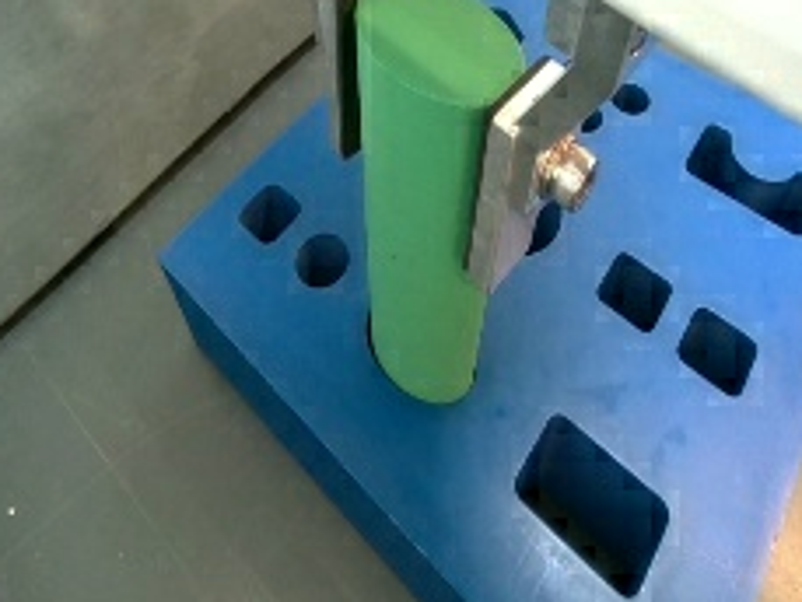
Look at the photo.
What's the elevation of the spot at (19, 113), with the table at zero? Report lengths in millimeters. Relative to the table, the height of the spot at (19, 113) is 51 millimetres.
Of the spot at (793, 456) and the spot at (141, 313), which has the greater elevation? Of the spot at (793, 456) and the spot at (141, 313), the spot at (793, 456) is higher.
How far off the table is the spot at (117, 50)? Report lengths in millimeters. Relative to the table, the height of the spot at (117, 50) is 48 millimetres.
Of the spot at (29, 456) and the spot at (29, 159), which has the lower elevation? The one that's lower is the spot at (29, 456).
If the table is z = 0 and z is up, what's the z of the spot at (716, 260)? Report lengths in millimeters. The spot at (716, 260) is 49 millimetres above the table.
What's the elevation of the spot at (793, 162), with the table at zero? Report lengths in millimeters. Relative to the table, the height of the spot at (793, 162) is 49 millimetres.
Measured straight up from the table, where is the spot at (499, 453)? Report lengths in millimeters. The spot at (499, 453) is 49 millimetres above the table.
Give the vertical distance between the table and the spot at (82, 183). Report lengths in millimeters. Measured up from the table, the spot at (82, 183) is at 20 millimetres.
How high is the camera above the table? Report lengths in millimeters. The lens's height over the table is 222 millimetres.
